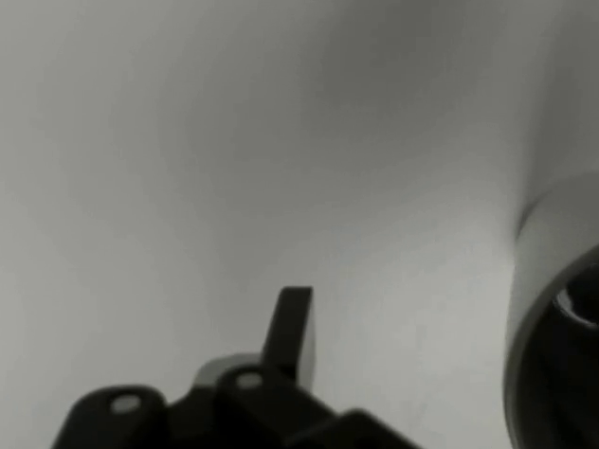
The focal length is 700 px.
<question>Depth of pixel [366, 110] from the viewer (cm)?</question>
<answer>approx. 28.5 centimeters</answer>
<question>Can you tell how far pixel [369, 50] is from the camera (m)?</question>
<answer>approx. 0.279 meters</answer>
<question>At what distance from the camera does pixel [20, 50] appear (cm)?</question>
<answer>approx. 31.9 centimeters</answer>
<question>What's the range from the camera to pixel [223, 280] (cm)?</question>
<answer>approx. 32.0 centimeters</answer>
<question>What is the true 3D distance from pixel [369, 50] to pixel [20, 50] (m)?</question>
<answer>approx. 0.154 meters</answer>
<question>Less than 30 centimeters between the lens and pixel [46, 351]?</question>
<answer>no</answer>
